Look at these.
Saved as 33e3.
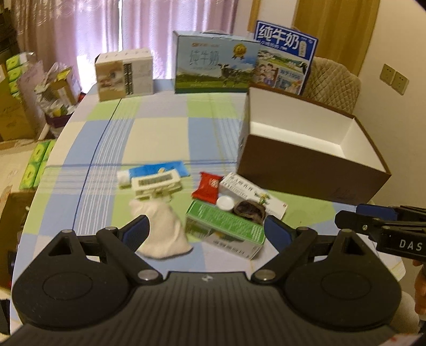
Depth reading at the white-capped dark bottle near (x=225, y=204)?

299 millimetres

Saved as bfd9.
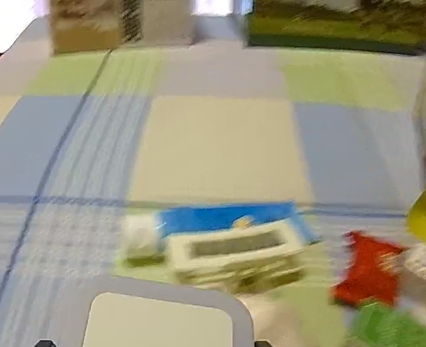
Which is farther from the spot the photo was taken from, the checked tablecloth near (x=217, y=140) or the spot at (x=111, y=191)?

The checked tablecloth near (x=217, y=140)

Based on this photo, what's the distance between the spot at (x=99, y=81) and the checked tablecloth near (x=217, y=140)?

171 millimetres

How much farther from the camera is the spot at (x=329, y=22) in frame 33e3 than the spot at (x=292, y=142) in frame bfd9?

134 millimetres

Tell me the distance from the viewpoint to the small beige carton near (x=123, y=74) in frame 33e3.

502 millimetres

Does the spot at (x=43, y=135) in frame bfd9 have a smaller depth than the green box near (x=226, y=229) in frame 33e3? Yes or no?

No

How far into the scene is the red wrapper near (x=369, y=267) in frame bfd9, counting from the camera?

294 millimetres

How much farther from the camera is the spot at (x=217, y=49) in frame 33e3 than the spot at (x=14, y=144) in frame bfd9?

126 millimetres

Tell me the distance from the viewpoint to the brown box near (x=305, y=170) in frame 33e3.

337 millimetres

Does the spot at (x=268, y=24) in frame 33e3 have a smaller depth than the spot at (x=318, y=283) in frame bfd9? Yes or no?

No

